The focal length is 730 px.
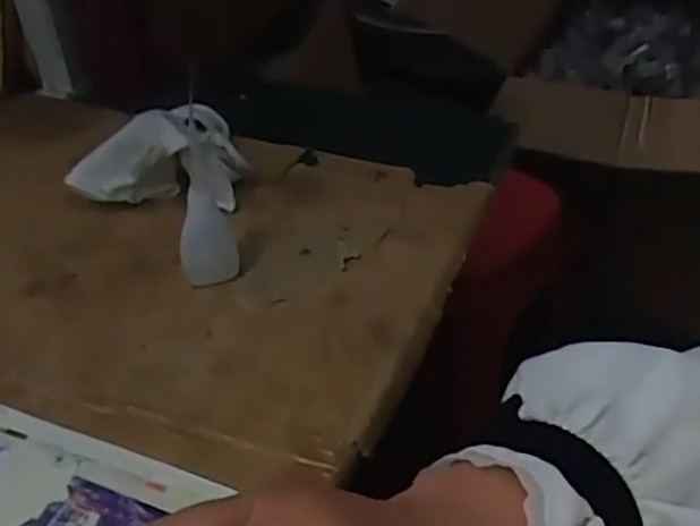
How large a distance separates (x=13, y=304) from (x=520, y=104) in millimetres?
975

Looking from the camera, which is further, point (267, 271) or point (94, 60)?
point (94, 60)

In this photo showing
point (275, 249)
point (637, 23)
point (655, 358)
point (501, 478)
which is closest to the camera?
point (501, 478)

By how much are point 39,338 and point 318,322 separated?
0.164 m

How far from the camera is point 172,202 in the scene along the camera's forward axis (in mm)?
539

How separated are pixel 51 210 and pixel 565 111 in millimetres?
946

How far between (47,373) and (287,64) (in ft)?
2.743

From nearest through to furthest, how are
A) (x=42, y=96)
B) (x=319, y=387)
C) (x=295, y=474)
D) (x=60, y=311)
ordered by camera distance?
1. (x=295, y=474)
2. (x=319, y=387)
3. (x=60, y=311)
4. (x=42, y=96)

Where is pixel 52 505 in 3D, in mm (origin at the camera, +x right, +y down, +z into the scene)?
(-137, 112, 337)

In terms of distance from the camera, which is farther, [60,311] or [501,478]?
[60,311]

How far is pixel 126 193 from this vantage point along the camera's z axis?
20.41 inches

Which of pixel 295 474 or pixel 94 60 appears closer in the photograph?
pixel 295 474

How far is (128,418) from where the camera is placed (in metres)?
0.376

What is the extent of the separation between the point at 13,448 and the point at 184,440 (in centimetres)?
8.6

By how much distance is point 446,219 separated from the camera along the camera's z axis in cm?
50.1

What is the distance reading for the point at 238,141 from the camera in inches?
23.23

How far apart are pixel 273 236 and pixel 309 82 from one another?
0.749 m

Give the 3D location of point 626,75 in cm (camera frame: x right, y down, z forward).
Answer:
(53.0, -35.8, 139.5)

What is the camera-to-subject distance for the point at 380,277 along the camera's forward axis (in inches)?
18.15

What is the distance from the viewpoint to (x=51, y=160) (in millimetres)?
592

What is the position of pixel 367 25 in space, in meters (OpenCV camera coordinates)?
(0.029, -0.389, 1.195)

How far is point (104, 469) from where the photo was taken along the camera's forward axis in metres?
0.352

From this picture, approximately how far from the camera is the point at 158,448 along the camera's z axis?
0.360 meters
